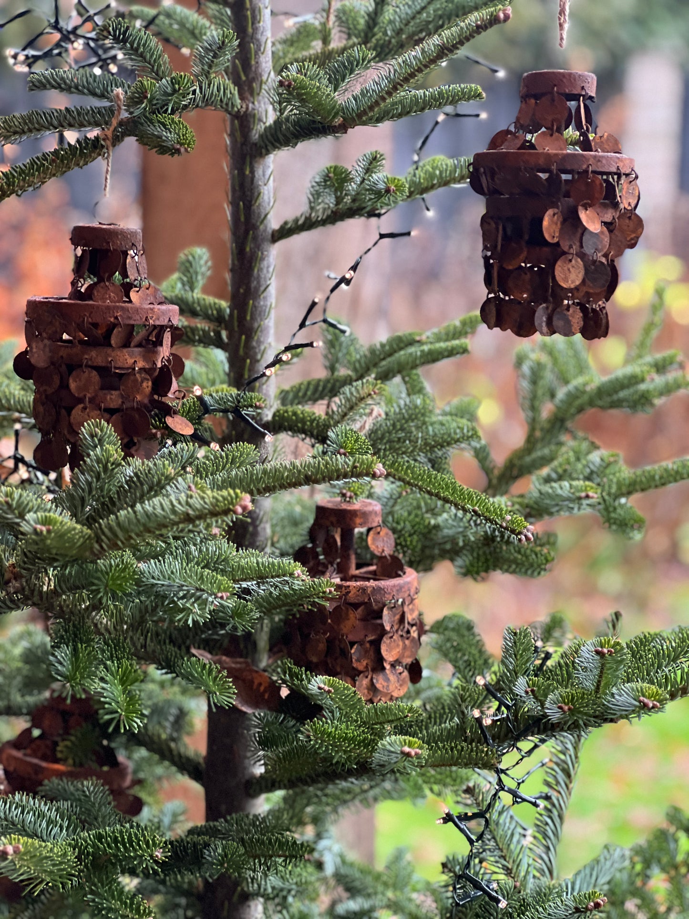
Could you tell me how far apart the fir branch at (457, 495) and the hanging rusty pendant at (554, 211) really are? Roughly is fine. Tell me briefly.

Straight line: 172 mm.

Camera-to-rusty metal cap at (559, 84) range? Roughly is fine. Tell me briefly.

Around 849 mm.

Estimate depth: the hanging rusty pendant at (554, 211). Roughly is fine. Tell me briefly.

835 mm.

How far does point (79, 401) lie from the point of view of this shot? Roughly is fine. Tell me briefly.

Its depth is about 836 mm.

